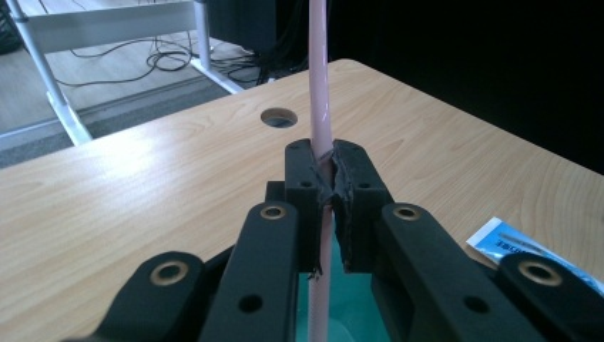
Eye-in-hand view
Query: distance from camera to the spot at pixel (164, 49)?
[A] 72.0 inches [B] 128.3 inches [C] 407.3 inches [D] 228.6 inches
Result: A
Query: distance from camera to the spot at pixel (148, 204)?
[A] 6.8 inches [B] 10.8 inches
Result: B
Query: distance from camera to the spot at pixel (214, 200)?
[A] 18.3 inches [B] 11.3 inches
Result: B
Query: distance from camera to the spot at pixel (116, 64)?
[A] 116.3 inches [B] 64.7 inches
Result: B
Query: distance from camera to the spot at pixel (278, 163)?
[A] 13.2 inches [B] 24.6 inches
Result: A
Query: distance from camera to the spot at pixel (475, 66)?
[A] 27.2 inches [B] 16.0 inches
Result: A
